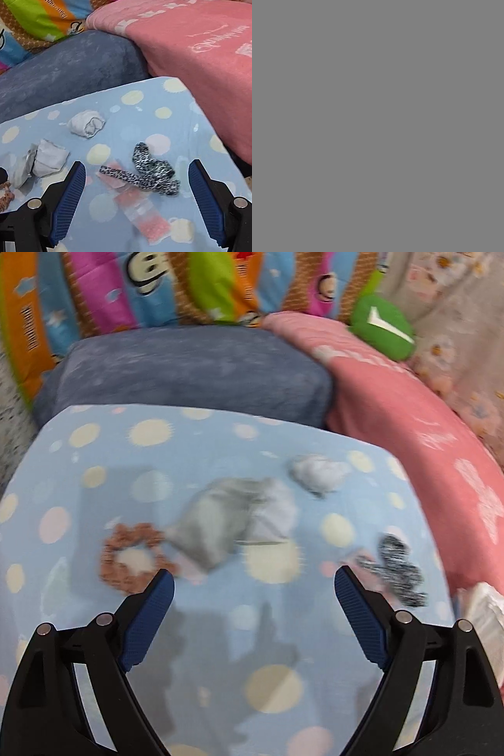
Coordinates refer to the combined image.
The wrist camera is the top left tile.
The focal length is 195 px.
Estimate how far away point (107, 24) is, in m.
0.815
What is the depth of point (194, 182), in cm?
10.7
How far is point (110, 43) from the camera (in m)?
0.729
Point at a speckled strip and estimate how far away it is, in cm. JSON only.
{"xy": [147, 174], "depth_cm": 28.1}
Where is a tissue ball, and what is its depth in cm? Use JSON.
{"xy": [87, 123], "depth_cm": 35.5}
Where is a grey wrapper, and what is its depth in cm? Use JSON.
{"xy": [41, 163], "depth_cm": 30.9}
